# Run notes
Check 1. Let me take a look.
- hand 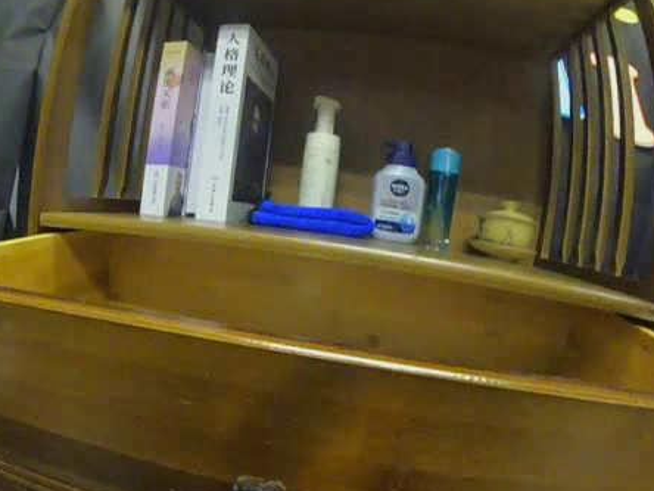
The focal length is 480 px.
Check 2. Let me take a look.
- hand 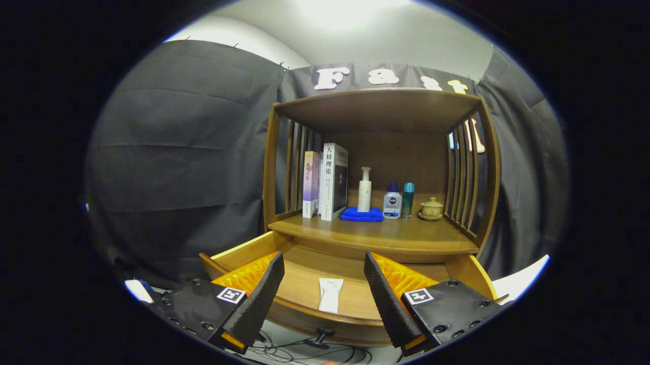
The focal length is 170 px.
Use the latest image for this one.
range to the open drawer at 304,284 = 318 mm
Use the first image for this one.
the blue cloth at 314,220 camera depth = 541 mm
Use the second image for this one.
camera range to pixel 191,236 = 616 mm
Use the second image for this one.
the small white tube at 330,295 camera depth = 281 mm
